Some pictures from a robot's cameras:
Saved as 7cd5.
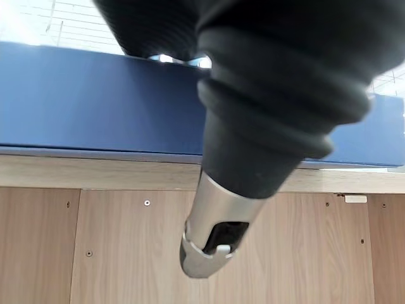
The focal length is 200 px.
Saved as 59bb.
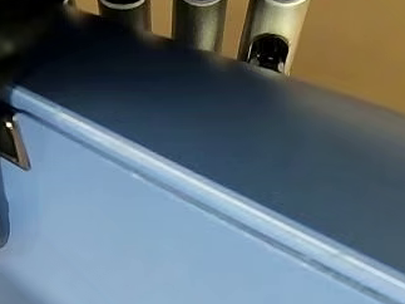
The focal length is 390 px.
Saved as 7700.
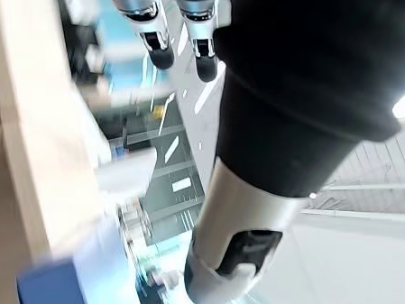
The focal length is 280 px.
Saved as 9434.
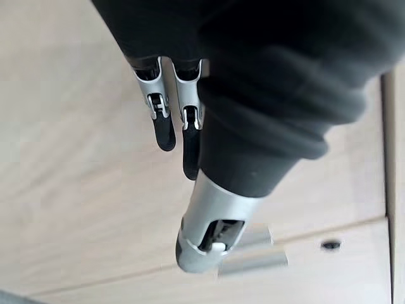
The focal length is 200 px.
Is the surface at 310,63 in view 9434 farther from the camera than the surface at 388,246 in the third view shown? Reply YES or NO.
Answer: NO
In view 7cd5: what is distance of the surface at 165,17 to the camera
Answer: 6.5 centimetres
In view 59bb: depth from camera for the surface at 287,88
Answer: 9.3 centimetres
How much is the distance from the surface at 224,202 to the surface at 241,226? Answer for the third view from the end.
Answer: 0.5 centimetres
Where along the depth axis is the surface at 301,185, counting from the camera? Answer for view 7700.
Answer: 7.0 centimetres
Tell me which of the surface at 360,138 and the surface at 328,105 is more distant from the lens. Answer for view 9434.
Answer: the surface at 360,138
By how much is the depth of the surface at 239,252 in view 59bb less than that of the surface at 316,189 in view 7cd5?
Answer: 7.4 centimetres
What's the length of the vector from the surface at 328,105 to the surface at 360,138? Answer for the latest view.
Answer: 15.3 centimetres
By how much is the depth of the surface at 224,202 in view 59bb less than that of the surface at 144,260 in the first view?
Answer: 28.2 centimetres
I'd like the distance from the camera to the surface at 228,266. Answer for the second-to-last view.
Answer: 8.9 centimetres
